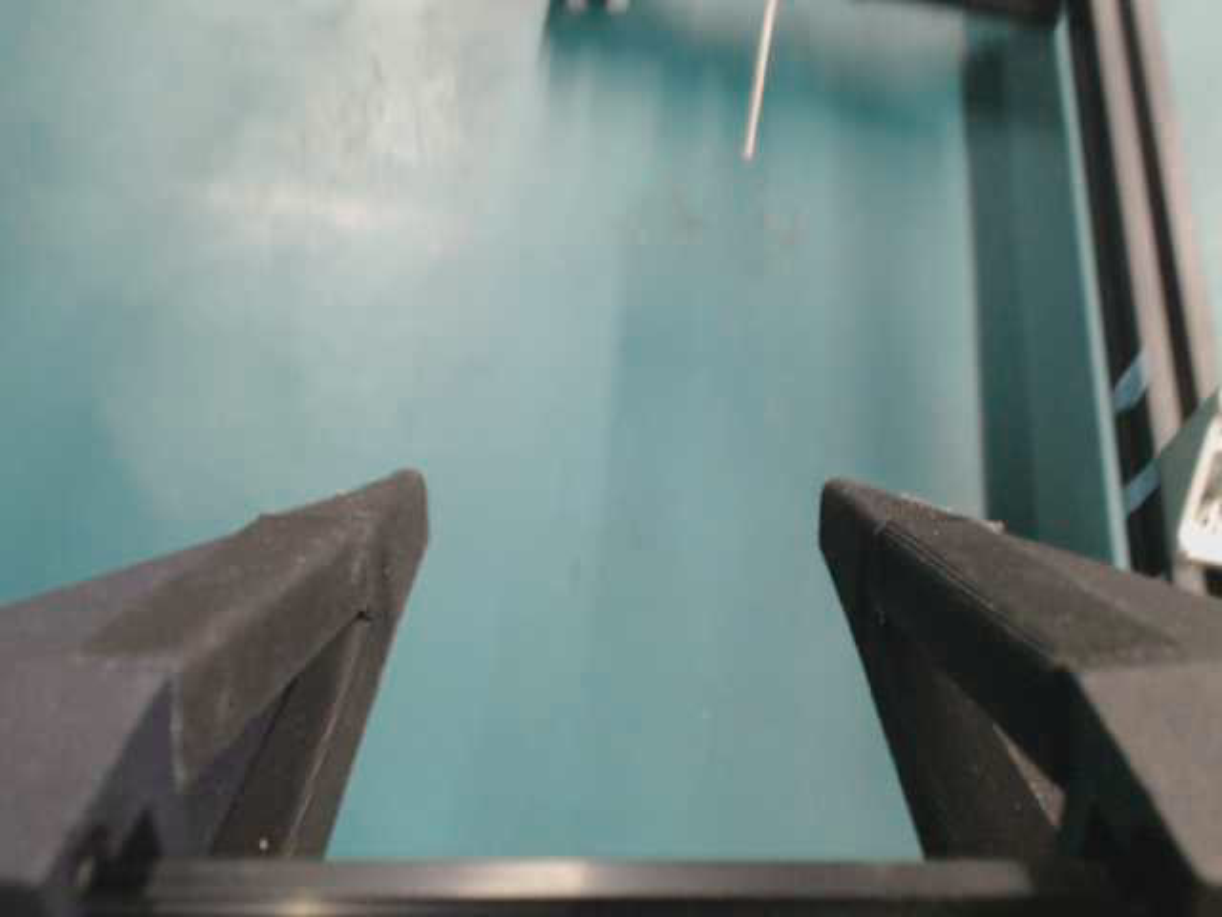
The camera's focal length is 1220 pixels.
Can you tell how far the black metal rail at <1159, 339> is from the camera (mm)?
293 millimeters
